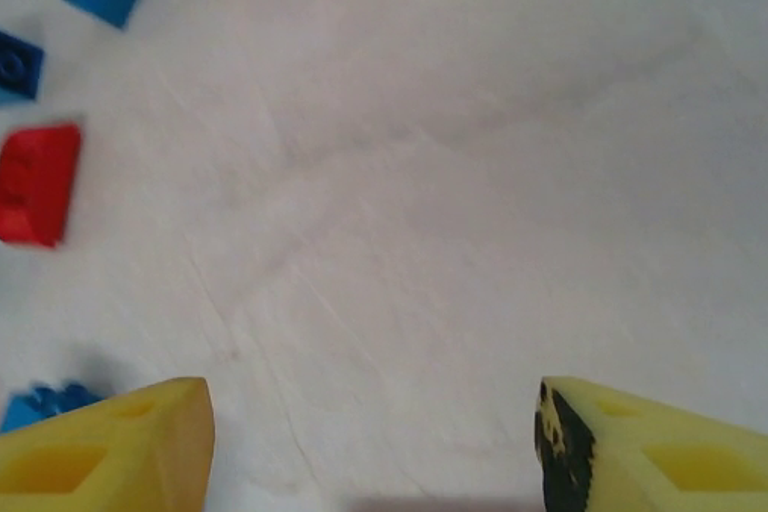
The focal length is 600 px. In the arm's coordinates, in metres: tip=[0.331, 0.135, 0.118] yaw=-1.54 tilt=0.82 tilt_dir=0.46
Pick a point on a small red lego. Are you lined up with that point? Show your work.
Small red lego: pixel (40, 158)
Going straight down, the gripper lands at: (514, 377)
Error right in the image ≈ -0.213 m
Error up in the image ≈ 0.098 m
Image right, in the arm's axes = (cos(yaw), sin(yaw)) = (cos(-1.54), sin(-1.54)) = (0.031, -1.000)
Image up, in the arm's axes = (-sin(yaw), cos(yaw)) = (1.000, 0.031)
Move = error right · image right + error up · image up = -0.213 · (0.031, -1.000) + 0.098 · (1.000, 0.031) = (0.091, 0.216) m
Goal = tip + move = (0.331, 0.135) + (0.091, 0.216) = (0.422, 0.351) m
Distance to move = √(0.091² + 0.216²) = 0.234 m
Lined up (within 0.02 m)? 0.234 ≥ 0.02, so no
